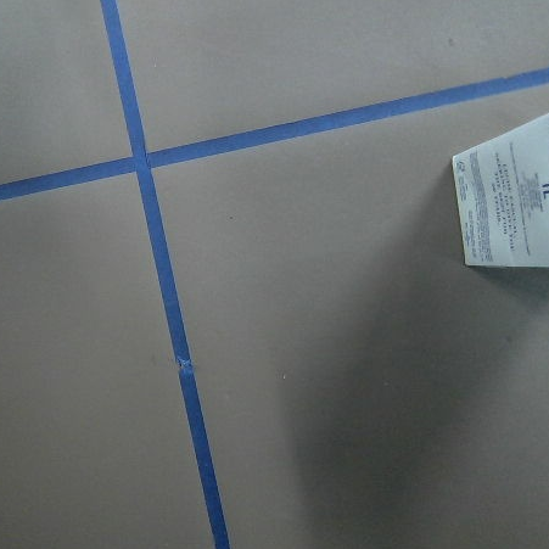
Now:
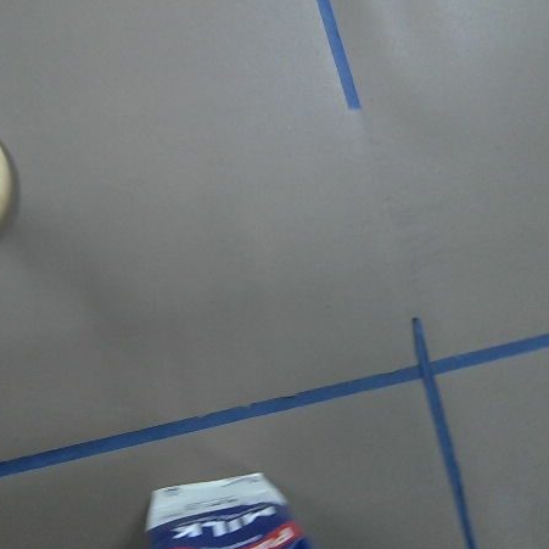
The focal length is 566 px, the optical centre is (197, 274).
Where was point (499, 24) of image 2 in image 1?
out of view
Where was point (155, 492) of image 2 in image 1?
[456, 156]
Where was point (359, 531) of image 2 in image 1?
out of view
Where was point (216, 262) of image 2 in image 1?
out of view
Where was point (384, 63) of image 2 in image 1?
out of view
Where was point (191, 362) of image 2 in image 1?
[500, 13]
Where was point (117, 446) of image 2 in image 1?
[415, 107]
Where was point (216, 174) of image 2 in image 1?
out of view
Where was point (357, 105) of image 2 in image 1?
out of view
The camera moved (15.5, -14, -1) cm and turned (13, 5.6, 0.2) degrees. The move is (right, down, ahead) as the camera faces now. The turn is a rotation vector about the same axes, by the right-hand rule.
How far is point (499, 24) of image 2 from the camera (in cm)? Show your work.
In image 1: out of view, so can't triangulate
Depth ≈ 46.4 cm
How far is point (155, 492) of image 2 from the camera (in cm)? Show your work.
In image 1: (456, 156)
Lens distortion: small
Without the rotation = (456, 156) rotated by (-13, -5.6, -0.2) degrees = (387, 287)
Parallax in x = 387 - 155 = 232 px
Pixels from centre = 387 - 197 = 190 px
Depth = (focal length × move right - pixels from centre × move ahead) / parallax = (566 × 15.5 - 190 × (-1)) / 232 = (8773 - (-190)) / 232 = 8963 / 232 = 38.6 cm
